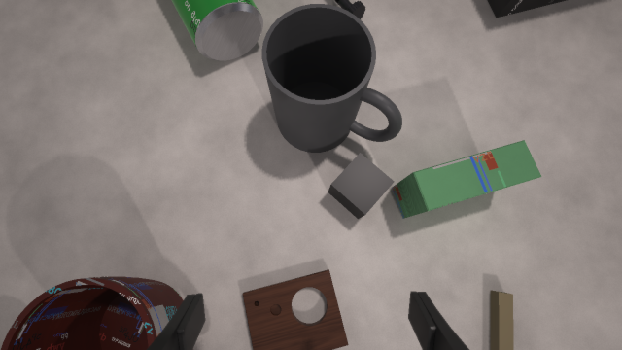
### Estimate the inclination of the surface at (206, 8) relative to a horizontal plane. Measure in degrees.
19 deg

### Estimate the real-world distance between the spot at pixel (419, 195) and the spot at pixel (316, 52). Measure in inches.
5.7 inches

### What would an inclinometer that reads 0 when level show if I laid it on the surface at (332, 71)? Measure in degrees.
90 deg

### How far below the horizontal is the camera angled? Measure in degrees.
77 deg

